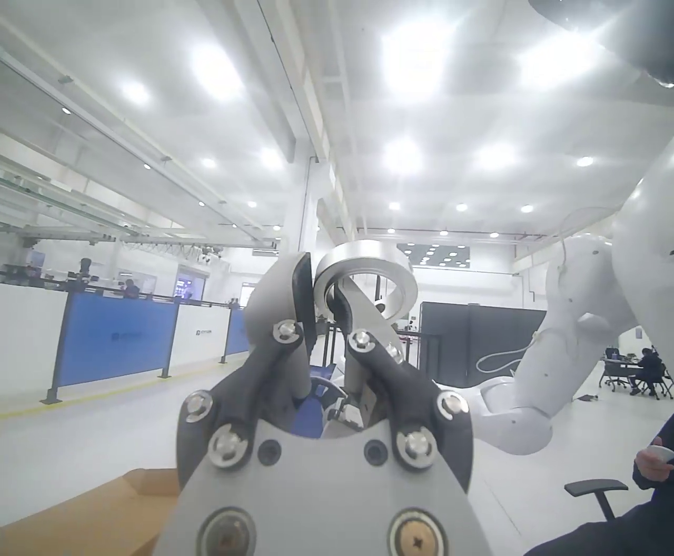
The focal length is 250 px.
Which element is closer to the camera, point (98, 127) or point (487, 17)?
point (487, 17)

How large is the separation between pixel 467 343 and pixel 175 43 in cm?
631.2

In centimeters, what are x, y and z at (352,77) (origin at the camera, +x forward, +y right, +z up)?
(448.6, 46.9, 369.2)

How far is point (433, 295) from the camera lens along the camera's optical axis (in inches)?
295.04

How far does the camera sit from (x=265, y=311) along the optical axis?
9.9 cm

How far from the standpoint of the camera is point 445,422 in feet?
0.22

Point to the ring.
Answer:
[369,254]

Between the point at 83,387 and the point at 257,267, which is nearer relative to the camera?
the point at 83,387

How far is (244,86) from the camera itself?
161.55 inches

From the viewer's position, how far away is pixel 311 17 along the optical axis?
3.70 meters

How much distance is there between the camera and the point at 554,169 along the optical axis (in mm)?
5293

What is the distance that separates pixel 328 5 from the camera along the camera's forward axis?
3.49m

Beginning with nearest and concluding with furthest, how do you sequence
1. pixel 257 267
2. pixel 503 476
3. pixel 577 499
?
pixel 577 499, pixel 503 476, pixel 257 267

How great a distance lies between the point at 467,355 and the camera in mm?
3976

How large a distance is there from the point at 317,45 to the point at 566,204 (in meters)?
7.00

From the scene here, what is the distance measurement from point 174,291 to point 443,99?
7147mm

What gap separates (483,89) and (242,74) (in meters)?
4.16

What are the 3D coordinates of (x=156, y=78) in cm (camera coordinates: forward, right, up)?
(366.2, -265.4, 309.9)
